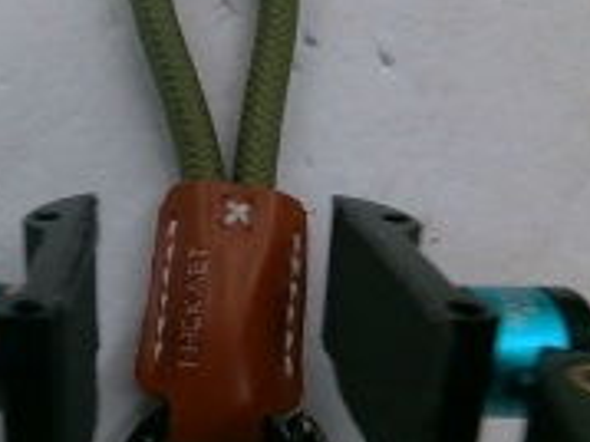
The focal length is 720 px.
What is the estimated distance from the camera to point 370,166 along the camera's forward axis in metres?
0.129

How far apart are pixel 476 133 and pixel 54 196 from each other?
0.075 m

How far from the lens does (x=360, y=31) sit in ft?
0.447

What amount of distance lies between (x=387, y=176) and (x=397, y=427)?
0.056 meters

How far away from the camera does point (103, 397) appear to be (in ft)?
0.356

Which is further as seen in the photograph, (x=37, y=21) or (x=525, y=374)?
(x=37, y=21)

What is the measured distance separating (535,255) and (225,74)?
0.061 m

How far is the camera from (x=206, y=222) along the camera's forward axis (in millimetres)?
107

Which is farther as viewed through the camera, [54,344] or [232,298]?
[232,298]

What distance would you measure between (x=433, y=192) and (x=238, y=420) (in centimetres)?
5.4

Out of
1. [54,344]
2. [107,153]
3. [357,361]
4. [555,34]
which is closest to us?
[54,344]

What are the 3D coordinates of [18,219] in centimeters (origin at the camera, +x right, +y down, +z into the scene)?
(-4.6, 0.0, 11.3)

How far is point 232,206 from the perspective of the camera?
10.9 centimetres

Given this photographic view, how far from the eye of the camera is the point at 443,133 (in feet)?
0.439

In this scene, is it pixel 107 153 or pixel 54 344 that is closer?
pixel 54 344

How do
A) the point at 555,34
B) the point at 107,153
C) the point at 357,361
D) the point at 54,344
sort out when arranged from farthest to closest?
the point at 555,34
the point at 107,153
the point at 357,361
the point at 54,344

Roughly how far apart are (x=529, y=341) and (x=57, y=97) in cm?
8.3

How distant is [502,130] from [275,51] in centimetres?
4.3

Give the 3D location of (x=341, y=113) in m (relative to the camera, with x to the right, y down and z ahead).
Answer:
(0.007, -0.019, 0.131)

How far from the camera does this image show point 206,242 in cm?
10.6

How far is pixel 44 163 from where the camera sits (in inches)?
4.58

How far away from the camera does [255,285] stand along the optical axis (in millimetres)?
106

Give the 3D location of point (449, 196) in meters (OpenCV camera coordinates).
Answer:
(0.026, -0.004, 0.131)
